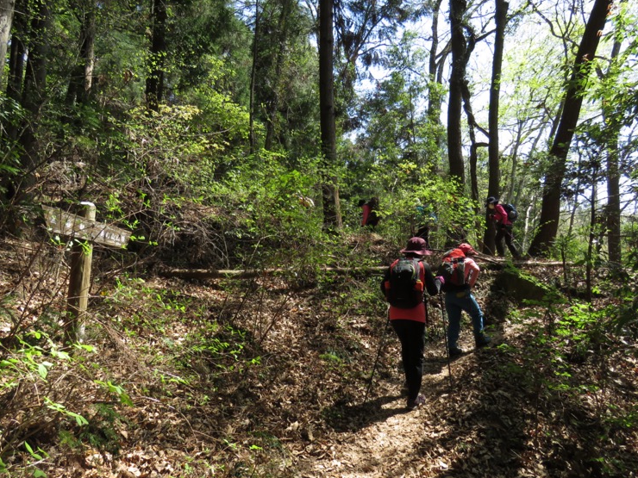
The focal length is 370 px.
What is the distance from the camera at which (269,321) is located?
6.40 meters

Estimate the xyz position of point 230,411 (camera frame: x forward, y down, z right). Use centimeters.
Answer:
(452, 210, -108)

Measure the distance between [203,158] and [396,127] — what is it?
1427 cm

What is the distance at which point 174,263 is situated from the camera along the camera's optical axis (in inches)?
310

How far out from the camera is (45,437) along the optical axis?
307 cm

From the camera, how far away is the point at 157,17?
1124 cm

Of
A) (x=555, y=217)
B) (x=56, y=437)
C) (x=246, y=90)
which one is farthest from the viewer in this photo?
(x=246, y=90)

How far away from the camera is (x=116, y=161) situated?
5.23m

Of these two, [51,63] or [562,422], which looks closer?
[562,422]

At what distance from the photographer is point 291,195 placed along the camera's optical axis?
21.7ft

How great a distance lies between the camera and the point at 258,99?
60.3 ft

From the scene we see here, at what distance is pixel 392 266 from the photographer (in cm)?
507

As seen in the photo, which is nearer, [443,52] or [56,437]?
[56,437]

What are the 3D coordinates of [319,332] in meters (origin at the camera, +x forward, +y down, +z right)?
(6.58, 1.66, 0.00)

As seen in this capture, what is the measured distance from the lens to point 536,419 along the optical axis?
172 inches

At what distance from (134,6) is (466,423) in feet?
38.5

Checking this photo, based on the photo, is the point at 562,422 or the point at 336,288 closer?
the point at 562,422

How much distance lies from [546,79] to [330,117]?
9.22 metres

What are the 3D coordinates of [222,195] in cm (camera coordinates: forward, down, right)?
(731, -86, -189)

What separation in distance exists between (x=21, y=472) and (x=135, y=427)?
48.2 inches

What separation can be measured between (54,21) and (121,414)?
8416 millimetres

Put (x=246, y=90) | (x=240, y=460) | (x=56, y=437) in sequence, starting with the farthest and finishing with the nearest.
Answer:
(x=246, y=90)
(x=240, y=460)
(x=56, y=437)

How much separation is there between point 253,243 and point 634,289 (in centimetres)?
566
